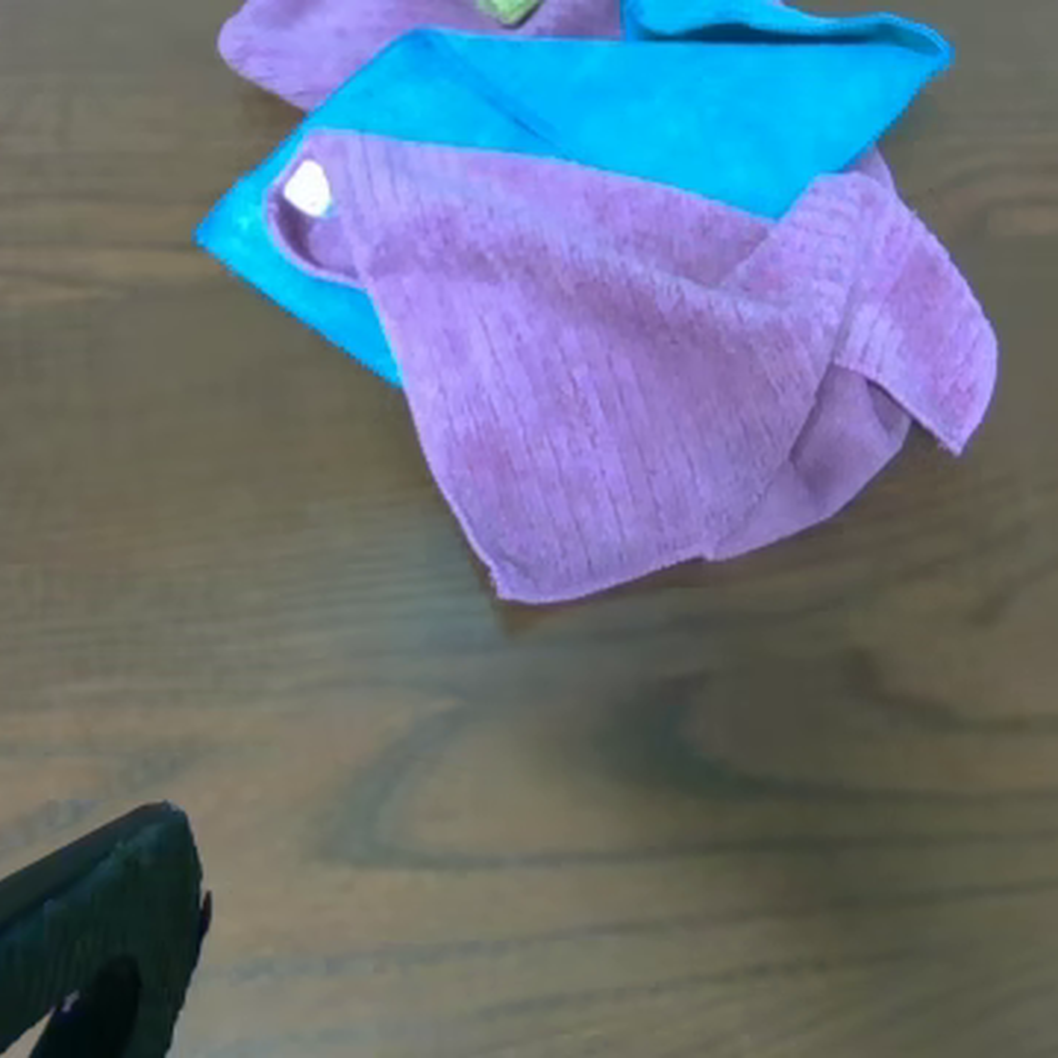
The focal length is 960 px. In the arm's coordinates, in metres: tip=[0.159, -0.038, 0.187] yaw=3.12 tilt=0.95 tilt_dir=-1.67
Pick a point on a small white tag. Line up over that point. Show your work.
Small white tag: at (307, 189)
Spot straight below the gripper: (569, 994)
Error right in the image: about -0.115 m
Error up in the image: about 0.275 m
Image right, in the arm's axes = (cos(yaw), sin(yaw)) = (cos(3.12), sin(3.12)) = (-1.000, 0.022)
Image up, in the arm's axes = (-sin(yaw), cos(yaw)) = (-0.022, -1.000)
Move = error right * image right + error up * image up = -0.115 * (-1.000, 0.022) + 0.275 * (-0.022, -1.000) = (0.109, -0.278) m
Target = tip + move = (0.159, -0.038) + (0.109, -0.278) = (0.268, -0.316) m
Distance to move = sqrt(0.109^2 + (-0.278)^2) = 0.299 m
Already lined up (within 0.02 m)? 0.299 >= 0.02, so no
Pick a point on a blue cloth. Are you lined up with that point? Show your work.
Blue cloth: at (745, 98)
Spot straight below the gripper: (569, 994)
Error right in the image: about 0.054 m
Error up in the image: about 0.324 m
Image right, in the arm's axes = (cos(yaw), sin(yaw)) = (cos(3.12), sin(3.12)) = (-1.000, 0.022)
Image up, in the arm's axes = (-sin(yaw), cos(yaw)) = (-0.022, -1.000)
Move = error right * image right + error up * image up = 0.054 * (-1.000, 0.022) + 0.324 * (-0.022, -1.000) = (-0.061, -0.323) m
Target = tip + move = (0.159, -0.038) + (-0.061, -0.323) = (0.098, -0.361) m
Distance to move = sqrt((-0.061)^2 + (-0.323)^2) = 0.329 m
Lined up (within 0.02 m)? 0.329 >= 0.02, so no
